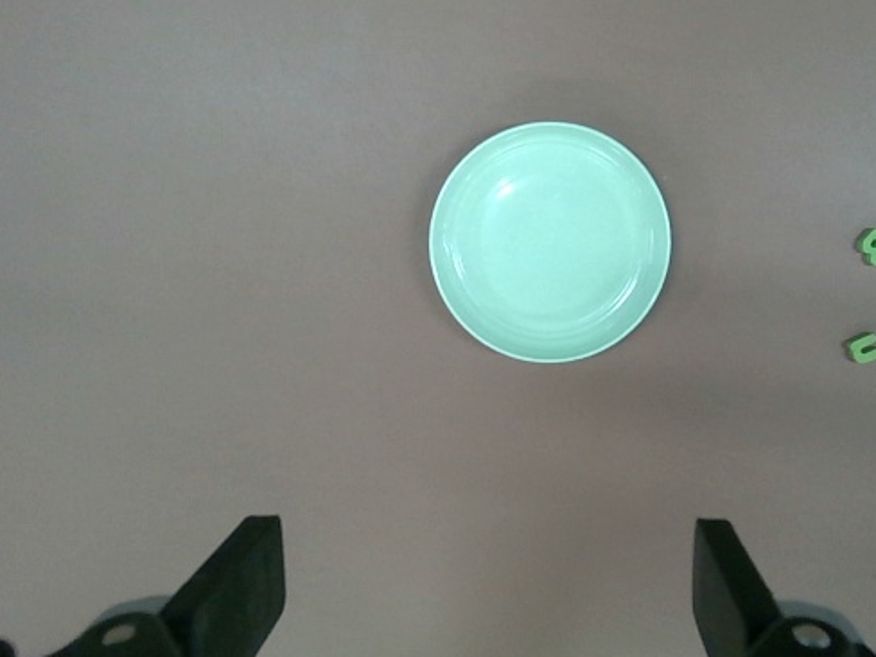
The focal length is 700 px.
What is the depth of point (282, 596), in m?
0.154
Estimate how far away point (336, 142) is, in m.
0.586
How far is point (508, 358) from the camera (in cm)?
61.9
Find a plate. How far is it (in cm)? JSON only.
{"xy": [551, 219], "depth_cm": 59.5}
